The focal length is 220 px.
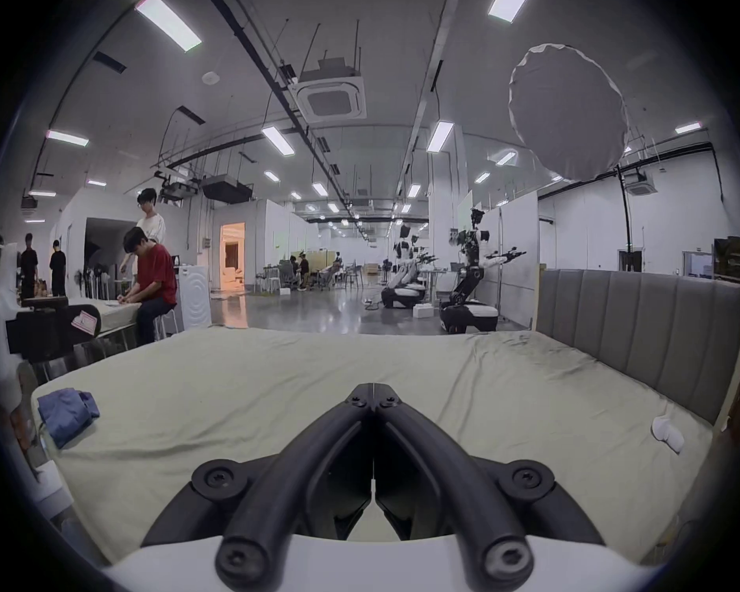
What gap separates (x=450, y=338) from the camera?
101.9 cm

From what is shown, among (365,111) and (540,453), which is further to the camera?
(365,111)

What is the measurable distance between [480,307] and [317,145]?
7.563m

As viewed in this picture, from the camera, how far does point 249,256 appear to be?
684.4cm

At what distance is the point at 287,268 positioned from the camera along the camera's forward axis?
662.1 cm

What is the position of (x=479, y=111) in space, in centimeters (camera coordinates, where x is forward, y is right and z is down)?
(432.0, 303.1, -514.3)

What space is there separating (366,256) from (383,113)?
15.841 ft

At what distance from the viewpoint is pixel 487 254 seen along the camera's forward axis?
7.818 ft

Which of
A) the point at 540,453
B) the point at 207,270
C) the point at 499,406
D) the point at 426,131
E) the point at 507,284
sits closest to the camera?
the point at 540,453

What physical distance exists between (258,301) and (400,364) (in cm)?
517.0

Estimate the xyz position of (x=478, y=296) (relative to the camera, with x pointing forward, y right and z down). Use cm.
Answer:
(407.0, 211.8, 2.1)

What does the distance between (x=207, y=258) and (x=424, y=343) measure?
839.1 cm

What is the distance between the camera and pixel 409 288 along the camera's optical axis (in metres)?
4.306

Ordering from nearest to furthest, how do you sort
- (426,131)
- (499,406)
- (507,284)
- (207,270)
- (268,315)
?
(499,406) < (207,270) < (507,284) < (268,315) < (426,131)

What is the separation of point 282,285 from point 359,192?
5.085m

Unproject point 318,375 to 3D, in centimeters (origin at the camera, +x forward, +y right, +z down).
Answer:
(64.6, -15.7, 24.2)

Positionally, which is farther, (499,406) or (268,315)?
(268,315)

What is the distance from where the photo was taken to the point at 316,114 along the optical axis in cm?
279.3

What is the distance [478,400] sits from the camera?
19.19 inches

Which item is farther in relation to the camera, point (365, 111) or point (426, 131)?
point (426, 131)

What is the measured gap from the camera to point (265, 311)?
3.918 meters

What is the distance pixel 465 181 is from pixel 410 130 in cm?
242.0

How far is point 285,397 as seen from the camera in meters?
0.506
